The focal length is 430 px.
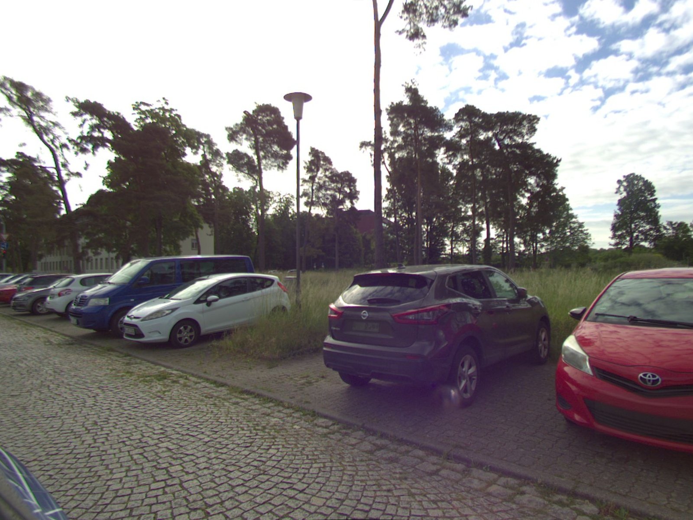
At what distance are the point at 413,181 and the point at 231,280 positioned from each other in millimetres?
43955

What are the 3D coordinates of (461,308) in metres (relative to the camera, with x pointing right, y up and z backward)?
(1.29, -0.53, -4.78)

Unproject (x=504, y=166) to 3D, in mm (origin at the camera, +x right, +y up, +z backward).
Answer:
(17024, 9779, -45755)

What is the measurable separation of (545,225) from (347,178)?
3573 centimetres

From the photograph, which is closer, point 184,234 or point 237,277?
point 237,277

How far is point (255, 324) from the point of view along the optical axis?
29.8ft

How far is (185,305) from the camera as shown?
9.19 meters

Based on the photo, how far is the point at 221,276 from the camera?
1054 cm

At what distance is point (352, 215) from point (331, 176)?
28.1 ft

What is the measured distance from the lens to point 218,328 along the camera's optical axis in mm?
9695

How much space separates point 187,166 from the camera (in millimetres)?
50885

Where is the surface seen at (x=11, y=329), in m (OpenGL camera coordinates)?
(-9.81, -1.97, -13.04)

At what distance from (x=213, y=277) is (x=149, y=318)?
6.31ft

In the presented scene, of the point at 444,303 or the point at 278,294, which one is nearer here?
the point at 444,303

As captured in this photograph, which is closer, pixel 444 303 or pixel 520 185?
pixel 444 303

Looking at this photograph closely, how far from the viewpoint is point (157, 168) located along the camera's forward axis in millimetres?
33238

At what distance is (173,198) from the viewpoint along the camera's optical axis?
33.7m

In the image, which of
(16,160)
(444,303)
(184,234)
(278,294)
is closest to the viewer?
(444,303)

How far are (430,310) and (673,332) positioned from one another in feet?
6.97

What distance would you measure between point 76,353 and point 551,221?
156 feet

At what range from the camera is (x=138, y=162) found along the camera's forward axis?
38.6m

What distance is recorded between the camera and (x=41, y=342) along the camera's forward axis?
1034 centimetres

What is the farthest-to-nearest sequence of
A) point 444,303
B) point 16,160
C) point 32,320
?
point 16,160 → point 32,320 → point 444,303
